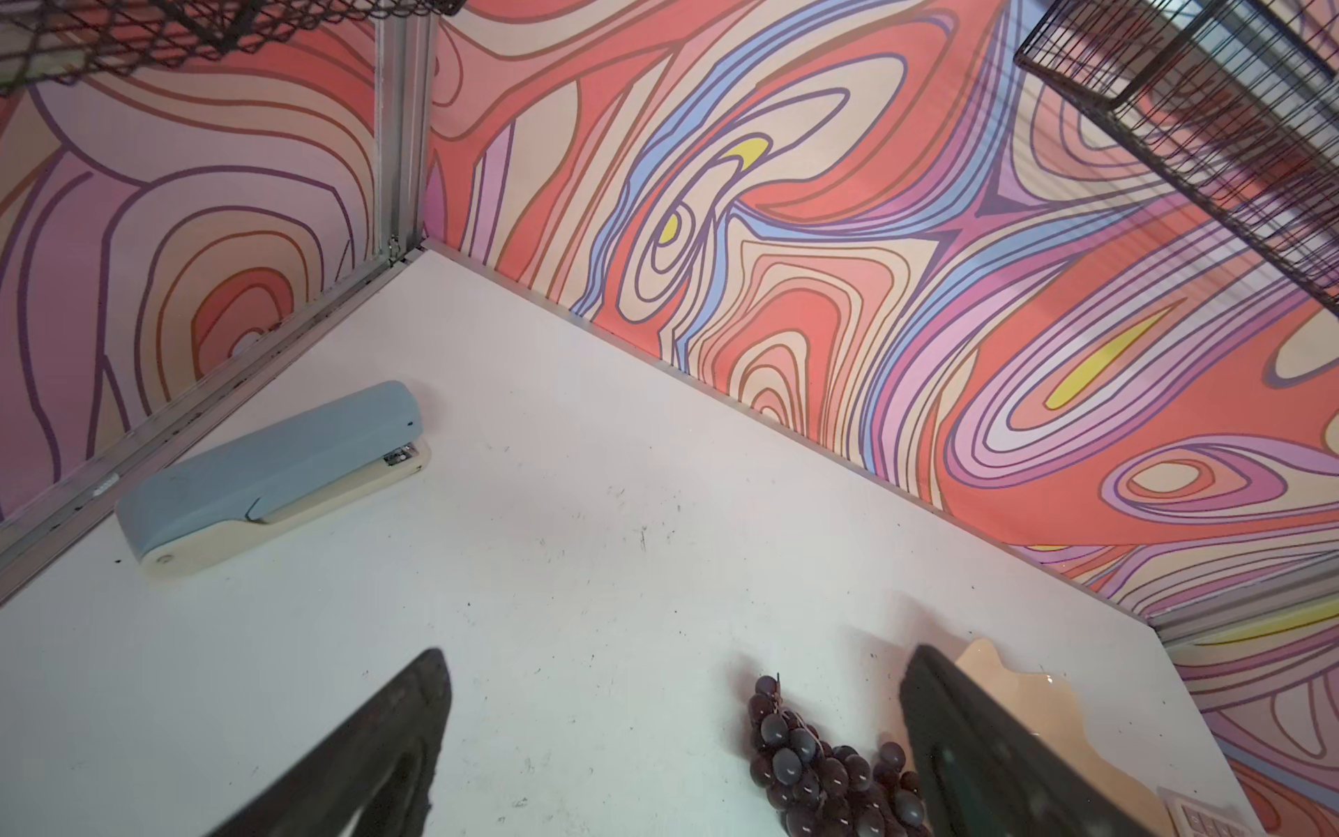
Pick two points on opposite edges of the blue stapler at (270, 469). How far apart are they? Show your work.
Physical size ≈ 6.2 cm
Endpoints: (255, 432), (294, 527)
Size in the image = √((294 − 255)² + (527 − 432)²) = 103 px
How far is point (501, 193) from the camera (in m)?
0.505
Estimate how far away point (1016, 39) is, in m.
0.367
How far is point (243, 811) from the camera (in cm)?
6.1
